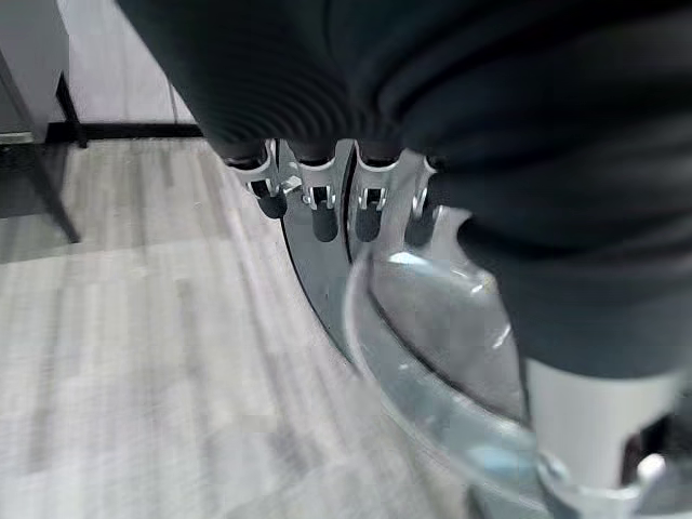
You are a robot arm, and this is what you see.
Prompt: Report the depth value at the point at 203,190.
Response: 80.0 cm

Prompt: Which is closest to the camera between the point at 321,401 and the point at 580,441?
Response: The point at 580,441

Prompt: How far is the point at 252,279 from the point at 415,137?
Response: 64.9 cm

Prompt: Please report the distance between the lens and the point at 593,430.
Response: 6.4 cm

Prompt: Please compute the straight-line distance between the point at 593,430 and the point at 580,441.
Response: 0.4 cm

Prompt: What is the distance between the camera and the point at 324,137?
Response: 7.2 cm

